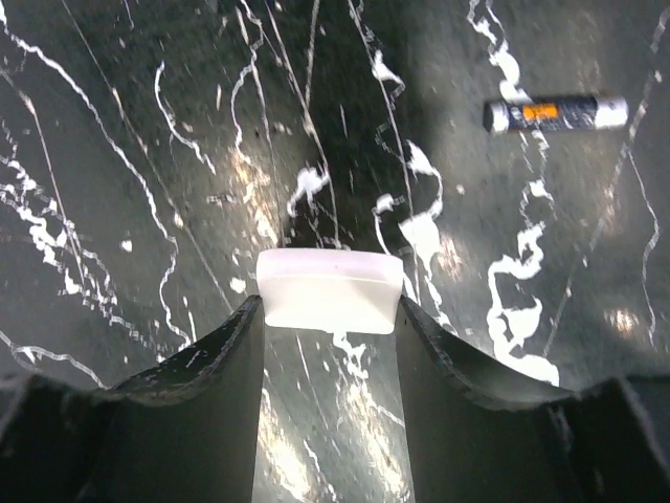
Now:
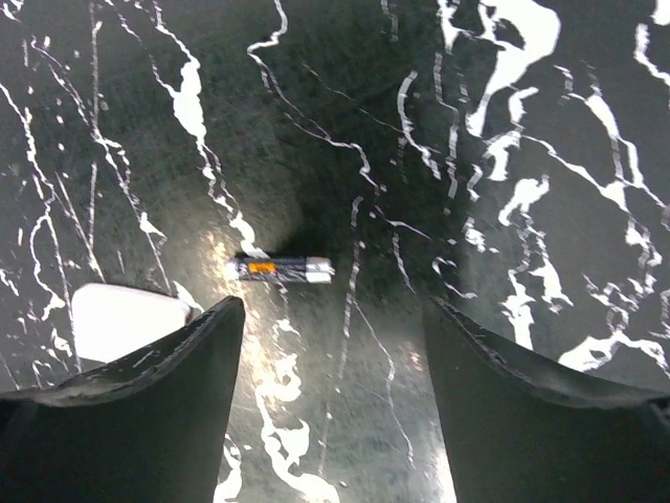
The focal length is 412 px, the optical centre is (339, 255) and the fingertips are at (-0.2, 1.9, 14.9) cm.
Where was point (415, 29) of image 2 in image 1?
out of view
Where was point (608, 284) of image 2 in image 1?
out of view
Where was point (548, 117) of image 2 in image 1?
out of view
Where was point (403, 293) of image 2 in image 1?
out of view
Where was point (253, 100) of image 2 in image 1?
out of view
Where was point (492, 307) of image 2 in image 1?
out of view
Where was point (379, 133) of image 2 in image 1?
out of view
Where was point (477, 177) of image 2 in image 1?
out of view
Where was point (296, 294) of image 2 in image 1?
[560, 148]
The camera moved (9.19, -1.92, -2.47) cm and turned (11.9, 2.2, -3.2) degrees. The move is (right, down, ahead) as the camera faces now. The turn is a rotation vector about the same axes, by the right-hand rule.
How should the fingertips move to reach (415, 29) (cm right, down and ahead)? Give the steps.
Match in image 1: out of view, so can't triangulate
Estimated depth ~ 14.9 cm
Right of the camera = (x - centre x) * depth / focal length = (415 - 339) * 14.9 / 412 = 2.7 cm
Down from the camera = (y - centre y) * depth / focal length = (29 - 255) * 14.9 / 412 = -8.2 cm
From the fingertips = (right, down, depth) - fingertips = (2.7, -8.2, 14.9) - (-0.2, 1.9, 14.9) = (2.9, -10.1, 0.0) cm
Would the fingertips close on that exact spot? no
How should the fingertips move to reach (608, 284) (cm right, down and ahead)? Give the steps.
Match in image 1: out of view, so can't triangulate
Estimated depth ~ 17.0 cm
Right of the camera ~ 11.3 cm
Down from the camera ~ 1.2 cm
From the fingertips = (right, down, depth) - fingertips = (11.3, 1.2, 17.0) - (-0.2, 1.9, 14.9) = (11.5, -0.7, 2.1) cm
Would the fingertips close on that exact spot? no
